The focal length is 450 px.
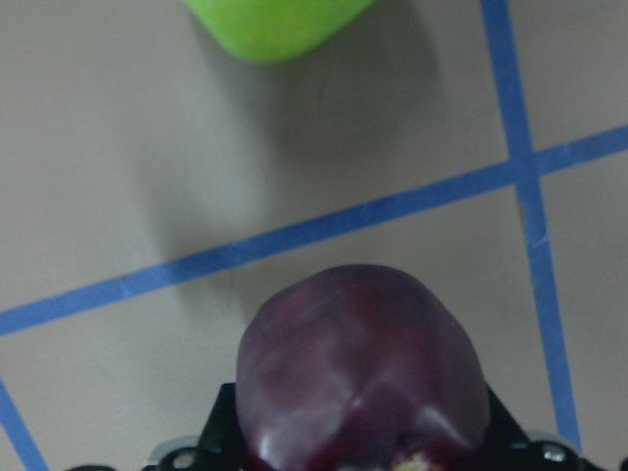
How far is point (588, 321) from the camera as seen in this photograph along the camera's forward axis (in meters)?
0.200

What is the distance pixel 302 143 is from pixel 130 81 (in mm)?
66

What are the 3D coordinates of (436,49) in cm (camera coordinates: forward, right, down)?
(16.8, 4.4, -7.0)

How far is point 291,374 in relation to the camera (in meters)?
0.120

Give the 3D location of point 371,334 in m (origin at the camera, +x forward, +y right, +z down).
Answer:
(0.122, 0.015, 0.026)

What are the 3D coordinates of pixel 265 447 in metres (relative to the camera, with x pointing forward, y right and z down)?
(0.110, -0.012, 0.051)

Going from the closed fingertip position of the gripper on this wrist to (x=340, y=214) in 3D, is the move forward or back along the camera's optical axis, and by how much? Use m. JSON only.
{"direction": "forward", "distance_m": 0.023}

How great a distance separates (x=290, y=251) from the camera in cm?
18.6

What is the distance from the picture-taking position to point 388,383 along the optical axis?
113 millimetres

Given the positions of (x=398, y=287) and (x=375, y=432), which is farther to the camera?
(x=398, y=287)

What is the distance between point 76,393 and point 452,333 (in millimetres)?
162

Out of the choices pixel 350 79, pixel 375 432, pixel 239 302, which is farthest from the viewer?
pixel 239 302

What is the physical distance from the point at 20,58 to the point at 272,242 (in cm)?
11.2

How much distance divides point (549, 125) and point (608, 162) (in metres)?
0.030

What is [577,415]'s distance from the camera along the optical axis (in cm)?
21.3

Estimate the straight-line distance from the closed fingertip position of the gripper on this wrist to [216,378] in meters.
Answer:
0.068

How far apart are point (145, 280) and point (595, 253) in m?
0.188

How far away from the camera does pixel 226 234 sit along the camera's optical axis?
0.600 feet

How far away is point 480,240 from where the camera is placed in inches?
7.43

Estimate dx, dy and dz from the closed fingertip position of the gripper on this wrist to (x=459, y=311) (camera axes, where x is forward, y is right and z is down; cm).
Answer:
(3.6, 4.9, -2.5)

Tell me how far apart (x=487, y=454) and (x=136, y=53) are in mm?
166

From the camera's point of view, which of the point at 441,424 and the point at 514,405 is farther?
the point at 514,405

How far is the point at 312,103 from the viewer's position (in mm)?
171

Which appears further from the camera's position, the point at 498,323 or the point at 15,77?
the point at 498,323

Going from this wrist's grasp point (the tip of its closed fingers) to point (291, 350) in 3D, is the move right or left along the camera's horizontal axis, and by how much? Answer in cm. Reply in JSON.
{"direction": "left", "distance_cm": 1.9}

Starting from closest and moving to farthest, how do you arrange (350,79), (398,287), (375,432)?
(375,432) < (398,287) < (350,79)

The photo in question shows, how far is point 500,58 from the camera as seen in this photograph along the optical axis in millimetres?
170
